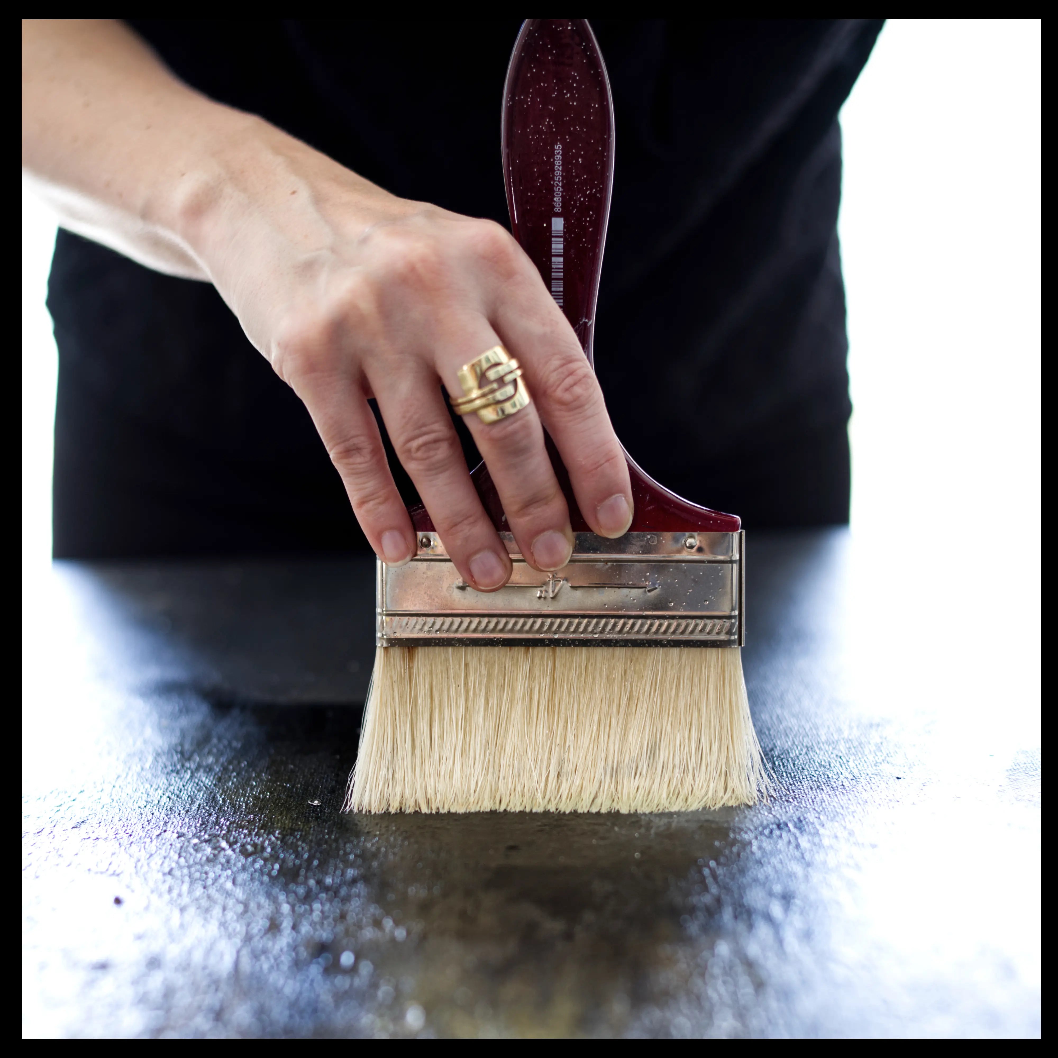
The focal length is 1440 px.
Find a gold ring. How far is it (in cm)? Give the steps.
Pixel: (491, 386)
Edges: (465, 414), (515, 360)
Size in pixels = √((515 − 465)² + (414 − 360)²) = 74 px
True size ≈ 2.0 cm
Depth = focal length × true size ÷ size in pixels = 1440 × 2.0 ÷ 74 = 38.9 cm
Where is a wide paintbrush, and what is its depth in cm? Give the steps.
Pixel: (589, 622)
Edges: (563, 807), (574, 19)
Size in pixels = √((574 − 563)² + (807 − 19)²) = 788 px
True size ≈ 22.5 cm
Depth = focal length × true size ÷ size in pixels = 1440 × 22.5 ÷ 788 = 41.1 cm
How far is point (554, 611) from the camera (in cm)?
40.9
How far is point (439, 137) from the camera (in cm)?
57.7
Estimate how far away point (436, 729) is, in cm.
41.5
